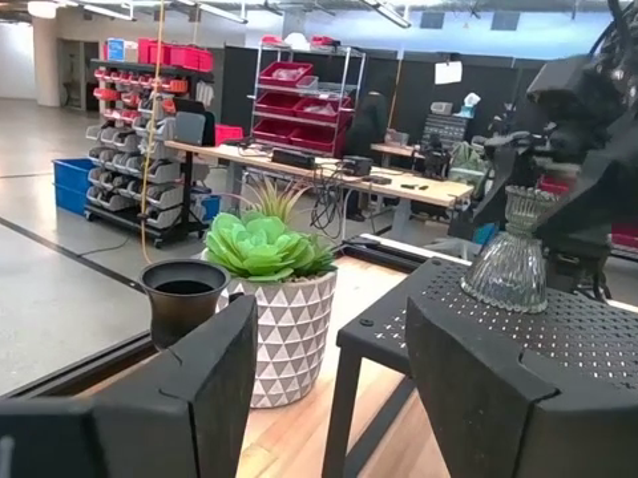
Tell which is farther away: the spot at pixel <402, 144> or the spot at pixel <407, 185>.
That's the spot at pixel <402, 144>.

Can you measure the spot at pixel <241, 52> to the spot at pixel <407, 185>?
About 12.0 ft apart.

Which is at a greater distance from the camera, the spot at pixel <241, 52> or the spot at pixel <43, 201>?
I think the spot at pixel <241, 52>.

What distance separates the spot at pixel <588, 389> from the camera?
The depth is 0.2 ft.

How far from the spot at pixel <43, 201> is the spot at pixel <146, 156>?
~5.1 ft

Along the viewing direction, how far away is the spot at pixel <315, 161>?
About 7.6 ft from the camera.

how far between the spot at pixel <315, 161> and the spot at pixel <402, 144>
I get 8.3 ft.

